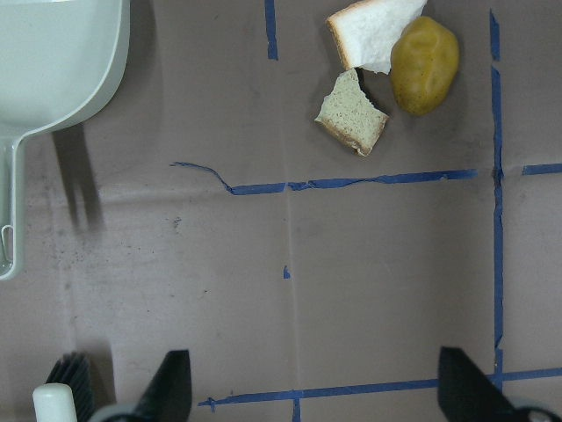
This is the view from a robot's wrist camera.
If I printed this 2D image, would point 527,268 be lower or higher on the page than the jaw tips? Higher
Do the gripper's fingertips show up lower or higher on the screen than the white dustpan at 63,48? Lower
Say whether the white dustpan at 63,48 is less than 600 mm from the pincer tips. Yes
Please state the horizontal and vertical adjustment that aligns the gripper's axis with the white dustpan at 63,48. 241 mm left, 196 mm up
